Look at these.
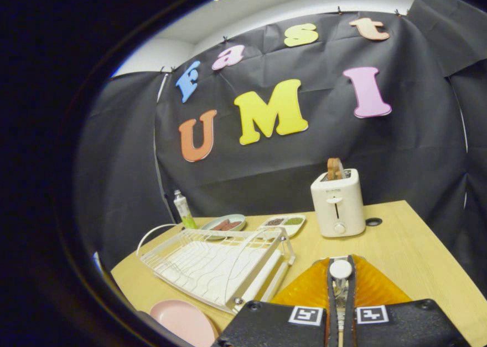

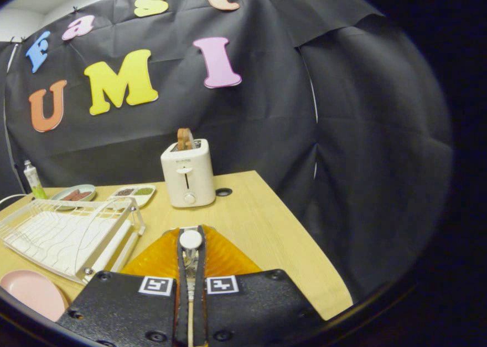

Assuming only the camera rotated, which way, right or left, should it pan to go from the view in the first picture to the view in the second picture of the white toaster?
right
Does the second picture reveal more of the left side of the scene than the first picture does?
no
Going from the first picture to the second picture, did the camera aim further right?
yes
